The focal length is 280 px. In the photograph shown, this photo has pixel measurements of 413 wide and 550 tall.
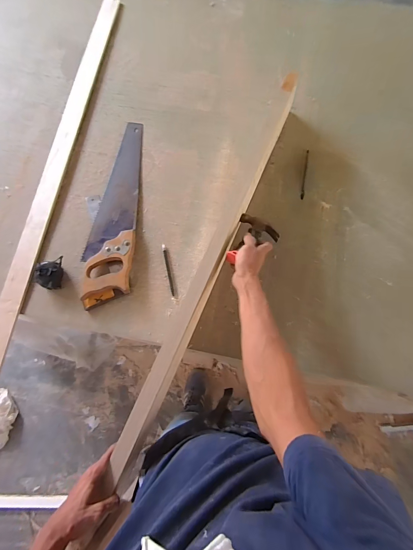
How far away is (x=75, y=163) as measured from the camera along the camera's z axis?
30.72 inches

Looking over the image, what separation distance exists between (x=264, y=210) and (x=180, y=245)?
24.1 centimetres

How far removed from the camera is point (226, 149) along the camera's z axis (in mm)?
777

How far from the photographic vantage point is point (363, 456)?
1.20 meters

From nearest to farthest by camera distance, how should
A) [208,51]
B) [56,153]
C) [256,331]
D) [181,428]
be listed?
[256,331]
[181,428]
[56,153]
[208,51]

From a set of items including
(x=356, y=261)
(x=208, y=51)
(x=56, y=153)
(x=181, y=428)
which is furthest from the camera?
(x=208, y=51)

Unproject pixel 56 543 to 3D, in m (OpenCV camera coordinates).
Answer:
(-0.222, 0.397, 0.407)

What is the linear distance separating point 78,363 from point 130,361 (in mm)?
243

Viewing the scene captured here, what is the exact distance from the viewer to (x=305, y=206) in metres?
0.73

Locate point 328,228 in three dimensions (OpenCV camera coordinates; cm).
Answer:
(31.4, -11.9, 70.8)

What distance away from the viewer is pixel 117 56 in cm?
86.4

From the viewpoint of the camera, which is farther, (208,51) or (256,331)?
(208,51)

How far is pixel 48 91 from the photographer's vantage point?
0.84m

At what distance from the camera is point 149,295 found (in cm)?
68.3

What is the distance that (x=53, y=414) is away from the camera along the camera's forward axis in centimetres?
132.2

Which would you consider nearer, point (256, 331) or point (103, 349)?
point (256, 331)

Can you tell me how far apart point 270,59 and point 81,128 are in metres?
0.60

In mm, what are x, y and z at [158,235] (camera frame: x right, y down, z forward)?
(-126, -103, 724)

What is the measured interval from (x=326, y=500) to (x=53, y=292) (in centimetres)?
66.9

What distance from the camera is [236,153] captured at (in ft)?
2.51

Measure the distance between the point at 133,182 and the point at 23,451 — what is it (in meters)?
1.37

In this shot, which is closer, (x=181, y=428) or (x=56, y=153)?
(x=181, y=428)

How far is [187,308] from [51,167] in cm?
58.3
